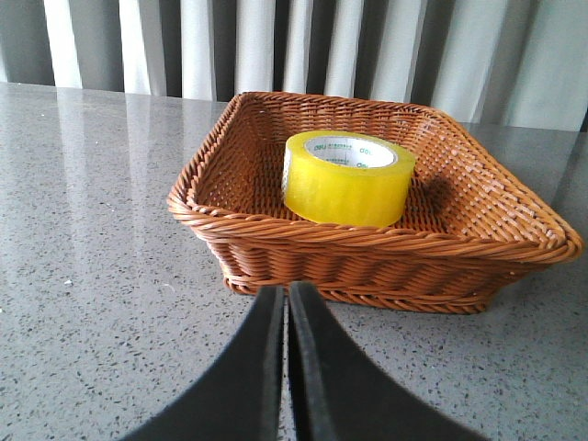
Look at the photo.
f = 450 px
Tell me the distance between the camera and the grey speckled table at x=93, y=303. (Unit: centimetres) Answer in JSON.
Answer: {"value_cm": 27.4}
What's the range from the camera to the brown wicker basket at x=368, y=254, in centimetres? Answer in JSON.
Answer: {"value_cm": 24.6}
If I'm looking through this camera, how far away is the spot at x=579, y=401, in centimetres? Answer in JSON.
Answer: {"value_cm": 23.8}
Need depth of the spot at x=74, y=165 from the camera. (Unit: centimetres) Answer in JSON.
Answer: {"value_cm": 45.7}
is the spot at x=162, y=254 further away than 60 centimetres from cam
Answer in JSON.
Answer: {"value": false}
